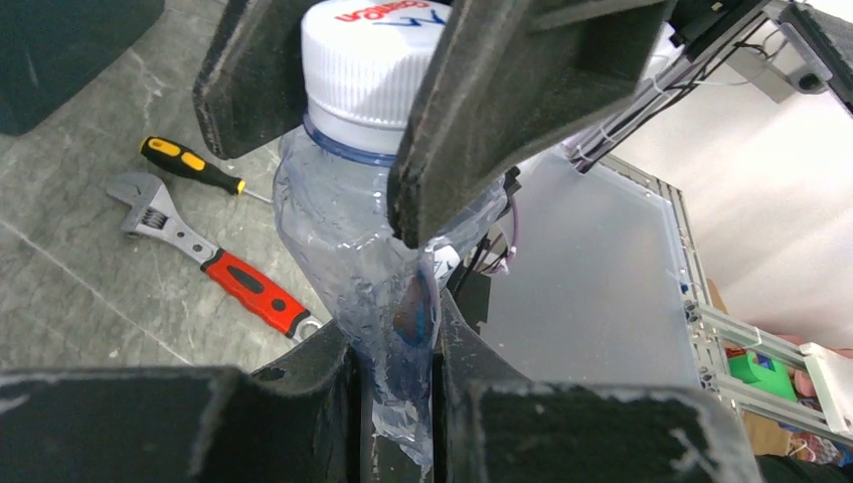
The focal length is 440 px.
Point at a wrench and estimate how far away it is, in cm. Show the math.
Position in the image: (137, 188)
Edges: (111, 178), (289, 337)
Span in pixels = sqrt((289 - 111)^2 + (337 - 178)^2) = 239 px
Actual span: about 22.9 cm
Distance = focal length * actual span / span in pixels = 440 * 22.9 / 239 = 42.2 cm
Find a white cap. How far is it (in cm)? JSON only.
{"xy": [368, 37], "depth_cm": 6.5}
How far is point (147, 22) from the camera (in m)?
0.508
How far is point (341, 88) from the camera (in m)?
0.069
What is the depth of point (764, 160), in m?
0.925
